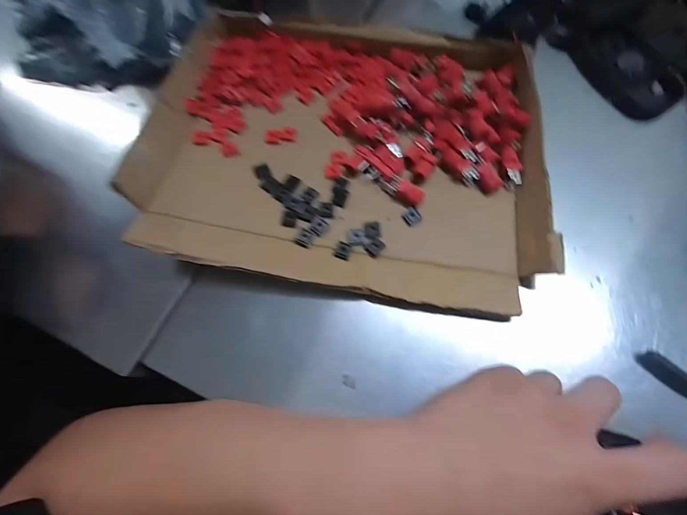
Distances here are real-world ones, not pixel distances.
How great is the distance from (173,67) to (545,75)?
0.40m

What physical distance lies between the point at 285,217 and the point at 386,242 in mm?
85

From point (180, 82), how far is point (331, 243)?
0.22 metres

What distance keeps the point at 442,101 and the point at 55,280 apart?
46.0 centimetres

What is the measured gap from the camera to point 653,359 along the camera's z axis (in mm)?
244

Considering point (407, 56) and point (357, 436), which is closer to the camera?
point (357, 436)

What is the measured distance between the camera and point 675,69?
326mm

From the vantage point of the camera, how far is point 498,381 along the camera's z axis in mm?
203

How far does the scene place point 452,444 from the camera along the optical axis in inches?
7.23

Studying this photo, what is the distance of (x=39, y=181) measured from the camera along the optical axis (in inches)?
16.19

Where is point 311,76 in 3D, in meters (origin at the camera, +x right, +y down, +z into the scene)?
(-0.032, -0.181, 0.345)

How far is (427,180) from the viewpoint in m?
0.30

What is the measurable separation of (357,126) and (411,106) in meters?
0.05

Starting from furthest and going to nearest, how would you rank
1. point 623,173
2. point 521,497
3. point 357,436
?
point 623,173 > point 357,436 > point 521,497

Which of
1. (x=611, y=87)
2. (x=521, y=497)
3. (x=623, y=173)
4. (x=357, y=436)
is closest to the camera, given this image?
(x=521, y=497)

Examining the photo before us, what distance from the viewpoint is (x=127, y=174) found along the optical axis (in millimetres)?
269

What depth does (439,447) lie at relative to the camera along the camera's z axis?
185 millimetres

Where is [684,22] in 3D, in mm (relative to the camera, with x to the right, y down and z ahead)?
(343, -237, 338)

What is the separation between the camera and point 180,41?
1.132 feet

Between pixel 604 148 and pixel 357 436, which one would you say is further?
pixel 604 148

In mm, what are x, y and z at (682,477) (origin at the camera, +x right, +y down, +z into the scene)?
(158, 101, 164)

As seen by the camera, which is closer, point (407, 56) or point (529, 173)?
point (529, 173)

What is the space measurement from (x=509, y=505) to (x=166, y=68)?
0.42m
